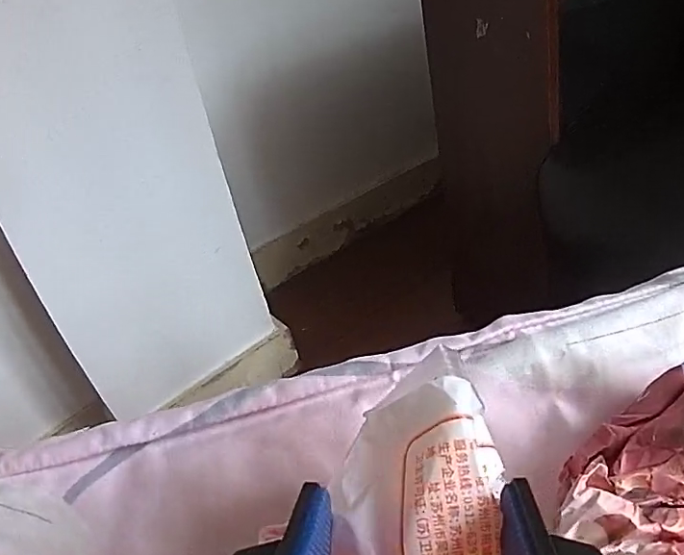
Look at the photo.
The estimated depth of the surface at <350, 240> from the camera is 118 cm.
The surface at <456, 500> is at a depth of 11 cm.
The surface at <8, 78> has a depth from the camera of 53 cm.
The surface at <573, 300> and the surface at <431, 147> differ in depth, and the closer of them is the surface at <573, 300>.
